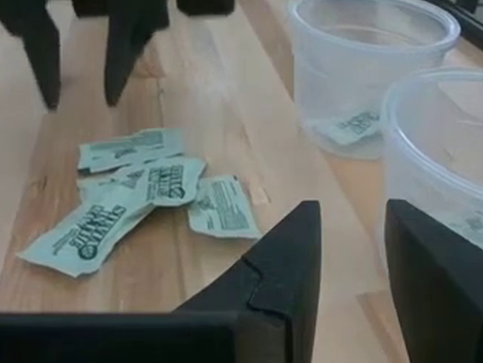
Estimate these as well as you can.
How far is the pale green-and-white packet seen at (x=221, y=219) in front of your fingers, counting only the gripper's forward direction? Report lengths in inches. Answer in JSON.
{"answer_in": 5.1}
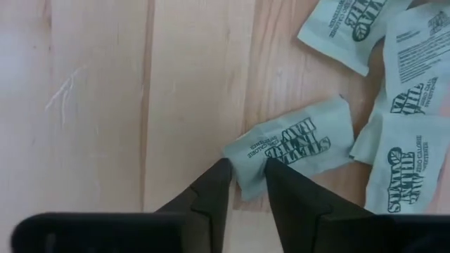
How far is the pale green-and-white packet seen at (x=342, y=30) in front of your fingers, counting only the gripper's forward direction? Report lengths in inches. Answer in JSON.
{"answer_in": 0.7}
